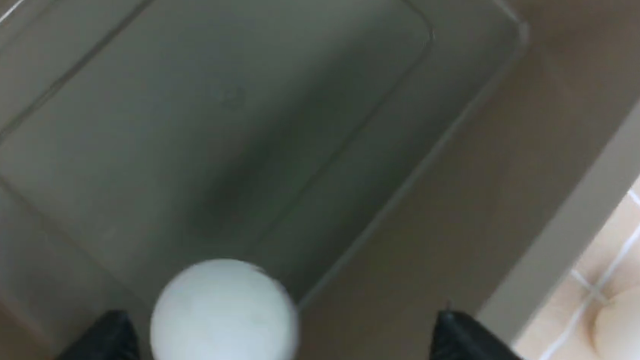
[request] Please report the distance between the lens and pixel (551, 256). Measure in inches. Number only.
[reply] 8.2
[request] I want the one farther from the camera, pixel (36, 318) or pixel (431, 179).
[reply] pixel (431, 179)
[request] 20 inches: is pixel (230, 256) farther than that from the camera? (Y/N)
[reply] N
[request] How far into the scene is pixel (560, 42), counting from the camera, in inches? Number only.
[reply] 11.9
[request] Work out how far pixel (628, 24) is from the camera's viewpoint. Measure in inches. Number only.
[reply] 10.6
